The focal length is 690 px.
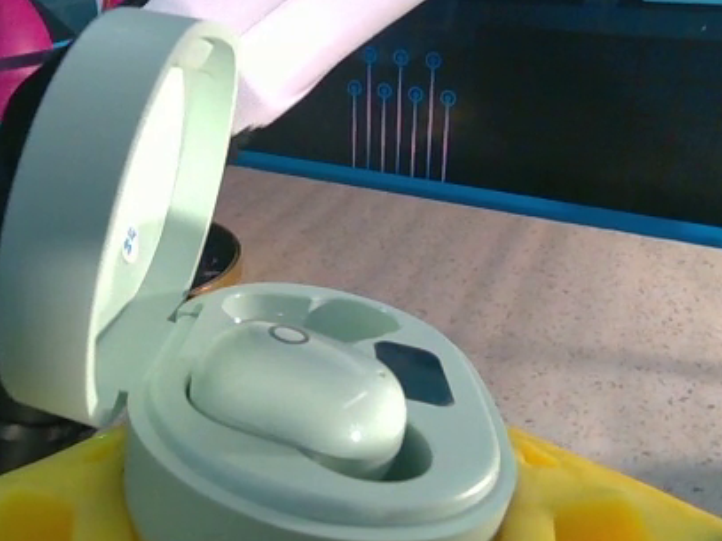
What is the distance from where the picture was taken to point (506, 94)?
70.7 cm

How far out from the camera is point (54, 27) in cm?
69.7

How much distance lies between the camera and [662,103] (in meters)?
0.652

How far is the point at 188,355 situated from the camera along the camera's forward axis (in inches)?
2.91

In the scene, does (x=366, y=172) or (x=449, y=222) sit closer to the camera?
(x=449, y=222)

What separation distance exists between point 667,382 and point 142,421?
46.3 cm

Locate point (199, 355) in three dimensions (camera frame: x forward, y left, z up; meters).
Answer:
(0.072, 0.017, -0.009)

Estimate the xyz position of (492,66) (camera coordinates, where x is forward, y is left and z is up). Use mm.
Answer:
(699, -133, 208)

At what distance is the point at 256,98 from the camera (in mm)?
206

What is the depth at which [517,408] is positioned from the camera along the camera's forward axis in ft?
1.464

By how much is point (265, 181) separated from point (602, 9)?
0.382 metres

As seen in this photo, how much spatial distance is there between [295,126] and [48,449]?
2.045 ft

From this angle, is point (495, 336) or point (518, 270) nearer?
point (495, 336)

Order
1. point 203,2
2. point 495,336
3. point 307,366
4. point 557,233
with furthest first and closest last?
point 557,233
point 495,336
point 203,2
point 307,366

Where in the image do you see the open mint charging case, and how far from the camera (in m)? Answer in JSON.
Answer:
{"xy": [327, 493], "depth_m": 0.056}

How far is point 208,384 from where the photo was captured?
0.213ft

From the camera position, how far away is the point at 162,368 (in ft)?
0.233

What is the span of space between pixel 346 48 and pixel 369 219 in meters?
0.472
